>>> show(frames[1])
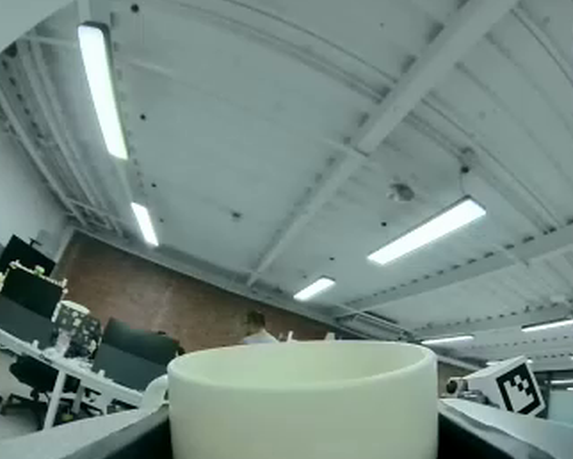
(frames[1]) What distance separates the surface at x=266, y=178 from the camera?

Around 2.65 metres.

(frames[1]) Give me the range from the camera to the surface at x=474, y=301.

Looks like 3.56 metres.

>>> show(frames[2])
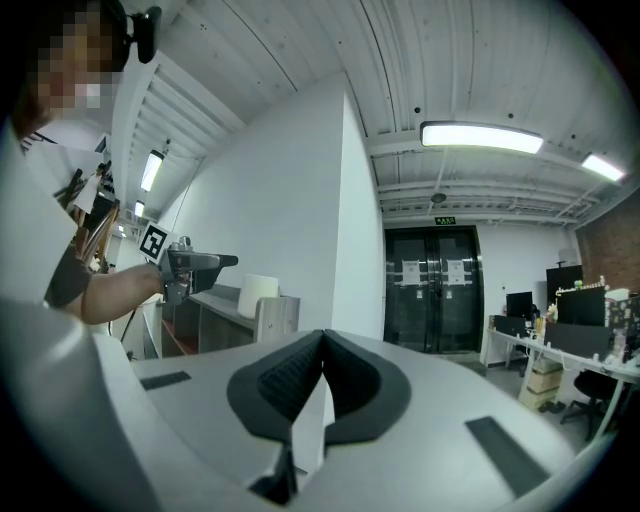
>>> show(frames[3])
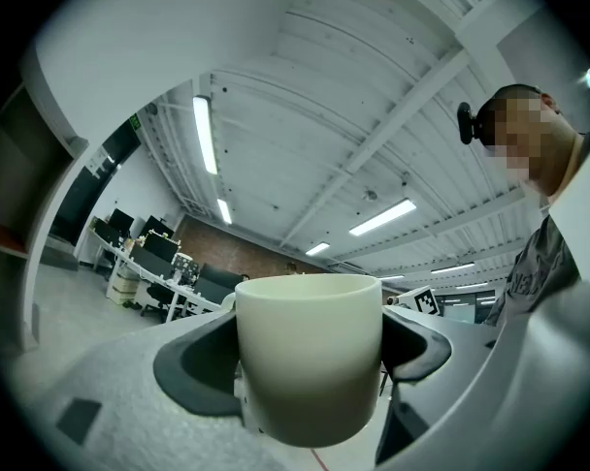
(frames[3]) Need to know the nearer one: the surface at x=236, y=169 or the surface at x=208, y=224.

It looks like the surface at x=236, y=169 is nearer.

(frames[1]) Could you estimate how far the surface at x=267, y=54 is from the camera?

1.57 metres, roughly.

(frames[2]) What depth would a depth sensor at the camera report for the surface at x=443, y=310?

The camera is 2.19 metres from the surface at x=443, y=310.

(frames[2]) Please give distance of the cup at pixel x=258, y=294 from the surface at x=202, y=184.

It comes to 1.45 metres.

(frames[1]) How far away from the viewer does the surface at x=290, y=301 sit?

Looks like 5.33 metres.

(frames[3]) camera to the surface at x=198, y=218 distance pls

4.61 metres.

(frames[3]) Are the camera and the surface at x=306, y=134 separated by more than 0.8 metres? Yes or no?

Yes

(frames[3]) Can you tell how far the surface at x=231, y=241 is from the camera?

Around 4.78 metres.

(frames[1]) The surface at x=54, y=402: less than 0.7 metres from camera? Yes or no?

No

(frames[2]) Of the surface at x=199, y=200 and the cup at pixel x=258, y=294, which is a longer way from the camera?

The surface at x=199, y=200 is deeper.

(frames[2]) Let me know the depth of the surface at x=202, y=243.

Close to 0.73 metres.

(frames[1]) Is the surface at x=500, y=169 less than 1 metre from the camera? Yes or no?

No

